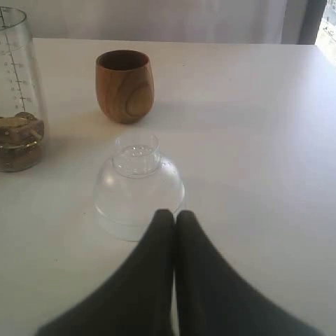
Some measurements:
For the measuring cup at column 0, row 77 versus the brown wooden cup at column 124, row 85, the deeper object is the brown wooden cup.
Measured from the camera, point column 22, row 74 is 0.32 m away.
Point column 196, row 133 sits 0.43 m from the camera.
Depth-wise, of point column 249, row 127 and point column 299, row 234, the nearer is point column 299, row 234.
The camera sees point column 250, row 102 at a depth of 0.50 m.
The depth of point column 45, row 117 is 0.38 m.
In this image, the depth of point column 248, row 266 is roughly 0.28 m.
